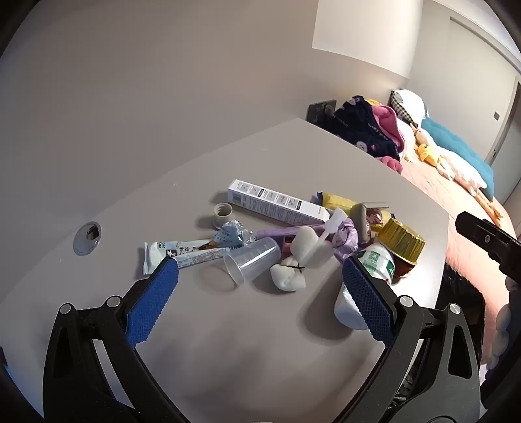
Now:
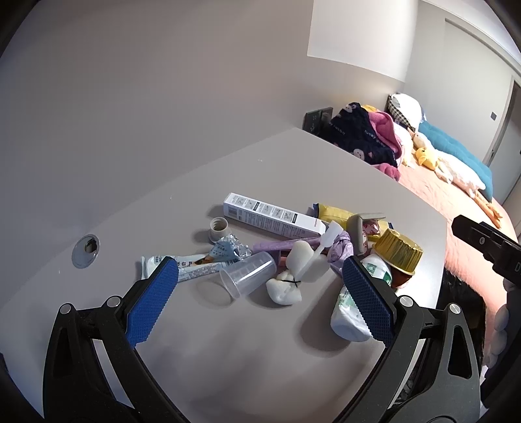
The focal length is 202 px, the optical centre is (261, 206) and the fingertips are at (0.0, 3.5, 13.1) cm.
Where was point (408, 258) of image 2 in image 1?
[410, 247]
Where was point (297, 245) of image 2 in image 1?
[301, 231]
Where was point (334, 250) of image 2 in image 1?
[339, 236]
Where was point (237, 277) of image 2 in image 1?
[241, 261]
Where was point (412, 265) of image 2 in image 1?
[415, 254]
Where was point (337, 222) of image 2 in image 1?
[341, 209]
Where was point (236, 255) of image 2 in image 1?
[240, 240]
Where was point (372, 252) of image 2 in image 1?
[375, 241]
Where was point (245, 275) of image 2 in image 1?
[250, 260]
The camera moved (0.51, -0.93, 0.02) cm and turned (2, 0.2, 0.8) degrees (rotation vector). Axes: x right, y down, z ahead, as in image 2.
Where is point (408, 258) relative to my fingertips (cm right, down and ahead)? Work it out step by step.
In image 1: (410, 247)
Lens distortion: too large to triangulate
Depth ≈ 20.3 cm
Right of the camera ≈ 19.0 cm
Down from the camera ≈ 6.7 cm
From the fingertips = (right, down, depth) − fingertips = (19.0, 6.7, 20.3) − (0.0, 3.5, 13.1) = (19.0, 3.2, 7.2) cm
Is that point where the fingertips would close? no
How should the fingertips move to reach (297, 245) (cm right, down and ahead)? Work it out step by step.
In image 1: (301, 231)
Lens distortion: small
With the camera's turn undone = (301, 231) rotated by (-2, -0.2, -0.8) degrees = (301, 238)
Parallax in y = 238 − 245 = -7 px, too small to triangulate
Depth ≈ 21.6 cm
Right of the camera = (x − centre x) × depth ÷ focal length = (297 − 261) × 21.6 ÷ 202 = 3.8 cm
Down from the camera = (y − centre y) × depth ÷ focal length = (245 − 206) × 21.6 ÷ 202 = 4.2 cm
From the fingertips = (right, down, depth) − fingertips = (3.8, 4.2, 21.6) − (0.0, 3.5, 13.1) = (3.8, 0.7, 8.5) cm
Is that point where the fingertips would close? no
